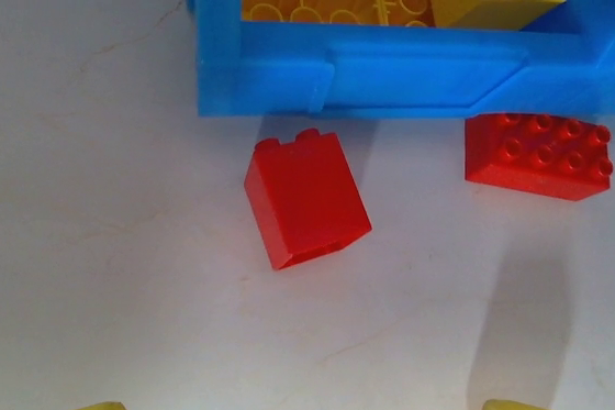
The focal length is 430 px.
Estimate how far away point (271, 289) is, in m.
0.17
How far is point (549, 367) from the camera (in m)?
0.19
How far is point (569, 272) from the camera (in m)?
0.20
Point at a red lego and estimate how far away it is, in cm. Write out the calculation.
Pixel: (541, 154)
Edge pixels: (466, 143), (612, 166)
Size in the image = √((612 - 466)² + (166 - 143)²) = 148 px
Actual size ≈ 6.7 cm
Distance from the camera = focal length · actual size / size in the image = 430 · 6.7 / 148 = 19.5 cm
